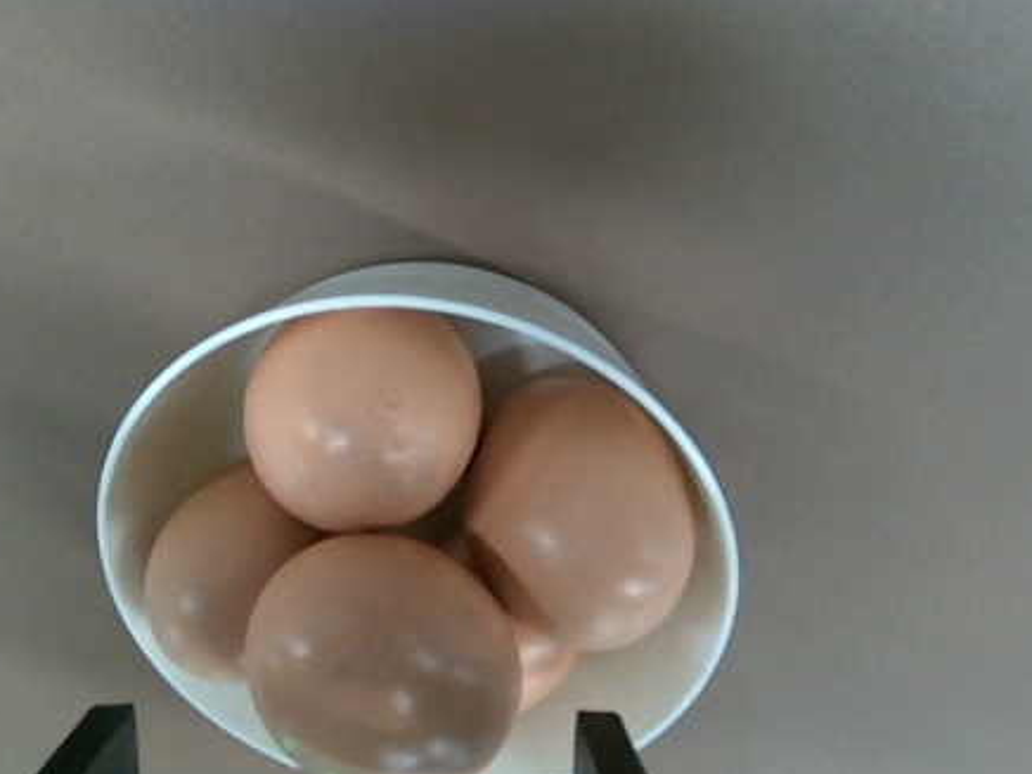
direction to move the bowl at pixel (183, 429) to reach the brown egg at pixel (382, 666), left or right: right
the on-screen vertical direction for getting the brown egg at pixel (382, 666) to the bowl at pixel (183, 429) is up
